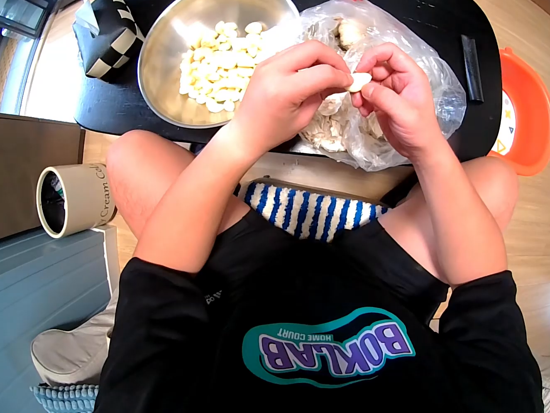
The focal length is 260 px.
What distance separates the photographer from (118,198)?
12.93 inches

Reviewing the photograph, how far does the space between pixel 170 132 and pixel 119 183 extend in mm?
149

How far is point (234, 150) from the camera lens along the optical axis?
247mm

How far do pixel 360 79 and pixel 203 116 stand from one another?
292 millimetres

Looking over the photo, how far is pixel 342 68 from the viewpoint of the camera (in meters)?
0.203

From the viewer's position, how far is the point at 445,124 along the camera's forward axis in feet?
1.017

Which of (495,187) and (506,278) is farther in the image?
(495,187)

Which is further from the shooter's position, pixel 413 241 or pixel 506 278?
pixel 413 241

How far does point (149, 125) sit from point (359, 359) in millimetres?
486

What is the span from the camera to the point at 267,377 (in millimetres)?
196

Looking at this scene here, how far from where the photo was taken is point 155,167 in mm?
318

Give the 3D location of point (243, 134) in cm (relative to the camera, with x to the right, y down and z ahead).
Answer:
(-3.1, -6.8, 23.9)

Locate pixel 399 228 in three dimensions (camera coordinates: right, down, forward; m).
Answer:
(0.208, 0.038, 0.394)

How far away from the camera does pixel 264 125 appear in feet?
0.719

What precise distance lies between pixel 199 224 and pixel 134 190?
12.6cm

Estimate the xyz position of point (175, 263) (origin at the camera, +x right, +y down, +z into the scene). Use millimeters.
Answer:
(-119, 67, 280)

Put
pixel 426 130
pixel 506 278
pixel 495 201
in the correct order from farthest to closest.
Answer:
pixel 495 201, pixel 506 278, pixel 426 130

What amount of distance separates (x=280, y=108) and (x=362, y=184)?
0.639 metres

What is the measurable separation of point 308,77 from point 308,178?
0.628 m

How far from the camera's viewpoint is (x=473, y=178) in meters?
0.291

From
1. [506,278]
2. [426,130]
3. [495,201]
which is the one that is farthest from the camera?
[495,201]

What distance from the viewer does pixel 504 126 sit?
0.517 metres
